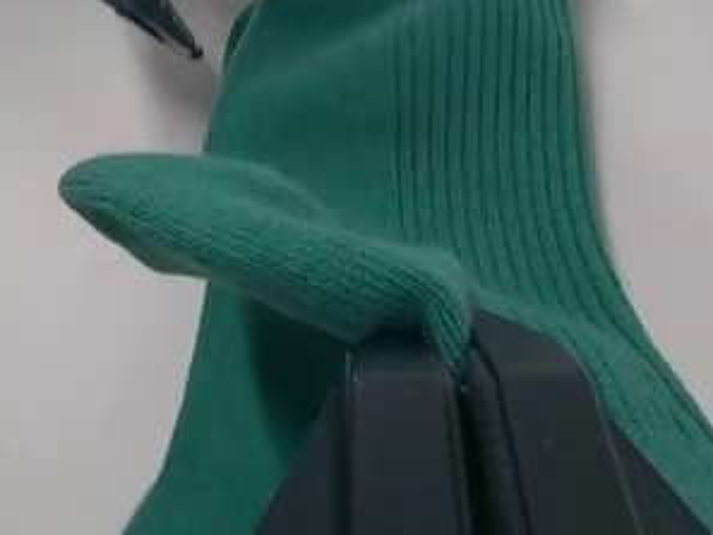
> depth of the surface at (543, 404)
The distance from the camera to the surface at (543, 404) is 7.1 cm.
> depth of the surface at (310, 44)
The distance from the camera to the surface at (310, 44) is 20.9 cm.
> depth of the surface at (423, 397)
The distance from the camera to the surface at (423, 397) is 7.2 cm.
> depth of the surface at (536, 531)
The distance from the camera to the surface at (536, 531) is 6.1 cm.
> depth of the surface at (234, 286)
The distance from the camera to the surface at (234, 286) is 10.5 cm.
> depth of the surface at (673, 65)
The distance from the camera to the surface at (673, 65) is 21.1 cm.
